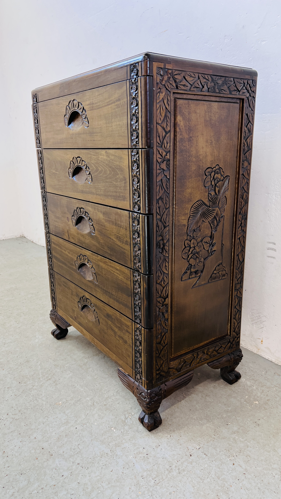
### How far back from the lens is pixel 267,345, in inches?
71.6 in.

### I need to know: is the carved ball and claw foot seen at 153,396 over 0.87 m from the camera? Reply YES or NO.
YES.

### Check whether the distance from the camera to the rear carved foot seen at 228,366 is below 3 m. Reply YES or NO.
YES.

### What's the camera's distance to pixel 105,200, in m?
1.451 m.

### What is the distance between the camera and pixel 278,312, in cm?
176.2 cm.

